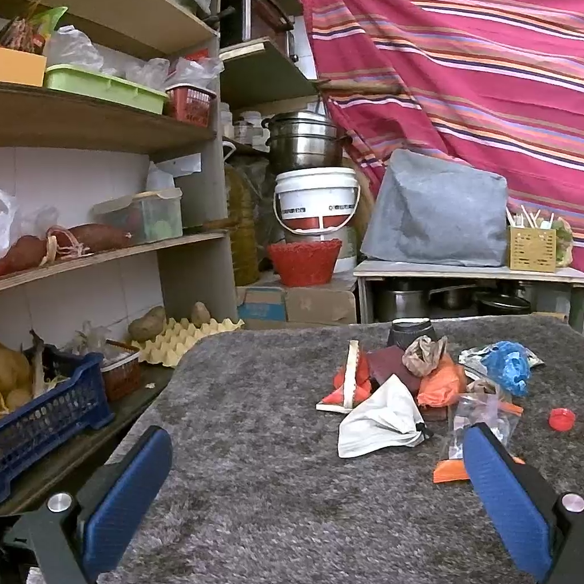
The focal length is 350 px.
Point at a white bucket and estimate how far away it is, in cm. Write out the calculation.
Location: (320, 199)
Edge pixels: (273, 204), (359, 197)
Apparent size = √((359 - 273)² + (204 - 197)²) = 86 px
Physical size ≈ 30.9 cm
Depth = focal length · physical size / apparent size = 350 · 30.9 / 86 = 125.8 cm
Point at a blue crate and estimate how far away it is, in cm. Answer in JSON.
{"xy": [78, 405], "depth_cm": 49.5}
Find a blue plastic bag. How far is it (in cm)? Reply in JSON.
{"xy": [507, 366], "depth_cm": 31.0}
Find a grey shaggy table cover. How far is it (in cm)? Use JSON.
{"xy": [281, 571], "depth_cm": 20.2}
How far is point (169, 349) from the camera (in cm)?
82.7
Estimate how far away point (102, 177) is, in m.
0.75
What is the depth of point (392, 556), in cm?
20.6
